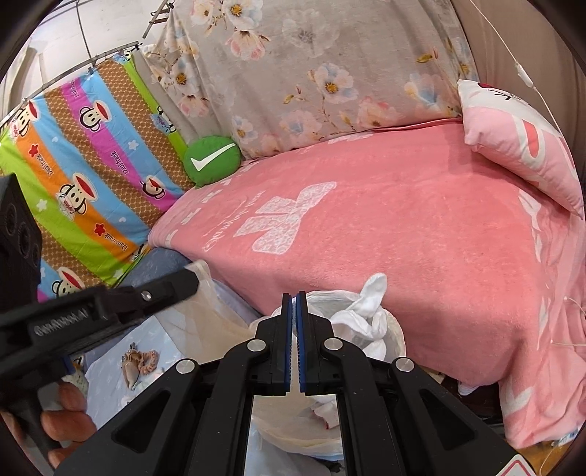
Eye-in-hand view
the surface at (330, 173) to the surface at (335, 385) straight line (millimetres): 645
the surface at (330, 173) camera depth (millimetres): 646
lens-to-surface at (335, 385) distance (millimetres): 67
